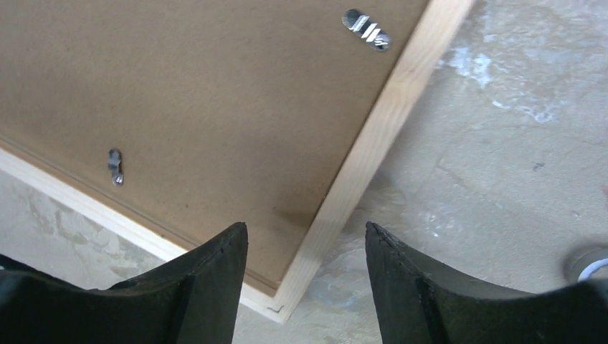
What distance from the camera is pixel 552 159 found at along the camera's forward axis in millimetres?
144

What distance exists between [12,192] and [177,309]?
241 millimetres

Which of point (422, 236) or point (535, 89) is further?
point (422, 236)

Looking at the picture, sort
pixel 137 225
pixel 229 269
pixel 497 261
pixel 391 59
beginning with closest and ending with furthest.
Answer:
pixel 229 269 → pixel 391 59 → pixel 497 261 → pixel 137 225

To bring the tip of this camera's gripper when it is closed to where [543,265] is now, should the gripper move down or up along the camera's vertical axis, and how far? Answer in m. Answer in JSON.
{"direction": "down", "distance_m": 0.020}

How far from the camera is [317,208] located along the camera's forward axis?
165mm

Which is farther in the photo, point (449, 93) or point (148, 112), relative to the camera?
point (148, 112)

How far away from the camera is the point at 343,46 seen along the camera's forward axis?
14.1 centimetres

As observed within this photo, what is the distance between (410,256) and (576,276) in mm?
116

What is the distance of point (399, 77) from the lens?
0.13 meters

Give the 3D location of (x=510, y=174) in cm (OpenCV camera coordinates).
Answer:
(9.7, -0.1, 15.0)

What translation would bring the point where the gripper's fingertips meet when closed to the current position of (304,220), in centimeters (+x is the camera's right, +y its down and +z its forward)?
(-0.1, -0.2, 2.0)

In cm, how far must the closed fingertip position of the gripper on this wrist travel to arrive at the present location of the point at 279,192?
3.0

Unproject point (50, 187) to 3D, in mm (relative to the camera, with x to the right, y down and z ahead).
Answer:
(-160, 7, 189)

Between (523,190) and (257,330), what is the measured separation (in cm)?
18.2

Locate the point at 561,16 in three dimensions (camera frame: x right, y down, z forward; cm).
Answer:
(10.5, -6.7, 12.8)

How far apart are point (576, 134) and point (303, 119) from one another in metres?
0.12

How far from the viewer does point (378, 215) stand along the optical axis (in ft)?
0.56

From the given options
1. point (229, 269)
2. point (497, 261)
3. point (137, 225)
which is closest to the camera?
point (229, 269)

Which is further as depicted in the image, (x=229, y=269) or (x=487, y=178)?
(x=487, y=178)

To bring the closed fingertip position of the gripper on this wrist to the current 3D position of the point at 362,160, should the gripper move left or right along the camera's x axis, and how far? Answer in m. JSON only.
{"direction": "right", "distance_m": 0.026}

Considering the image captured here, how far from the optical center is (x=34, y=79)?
180 millimetres

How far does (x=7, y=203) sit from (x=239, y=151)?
196 millimetres

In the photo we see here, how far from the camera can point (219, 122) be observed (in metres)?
0.17

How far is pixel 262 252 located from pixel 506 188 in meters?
0.13

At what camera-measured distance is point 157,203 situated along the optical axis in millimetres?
190

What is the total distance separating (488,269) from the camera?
0.17m
